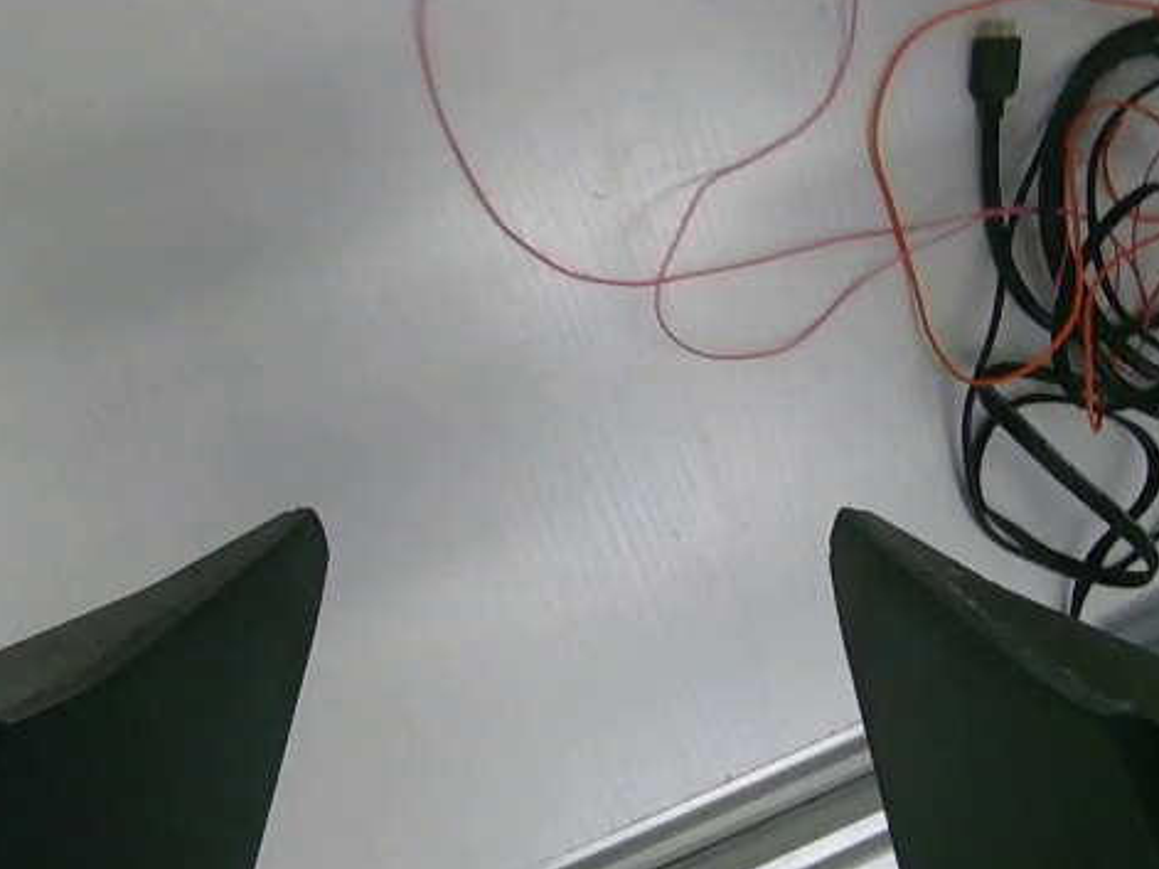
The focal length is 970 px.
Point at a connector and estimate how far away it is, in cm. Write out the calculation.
Pixel: (997, 45)
Opposite edges: (991, 111), (998, 21)
Span in the image = √((998 − 991)² + (111 − 21)²) = 90 px
Actual span ≈ 3.1 cm
Distance from the camera = focal length × actual span ÷ span in the image = 970 × 3.1 ÷ 90 = 33.4 cm
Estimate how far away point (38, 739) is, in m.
0.074
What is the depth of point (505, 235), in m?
0.312
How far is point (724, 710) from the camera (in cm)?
36.0
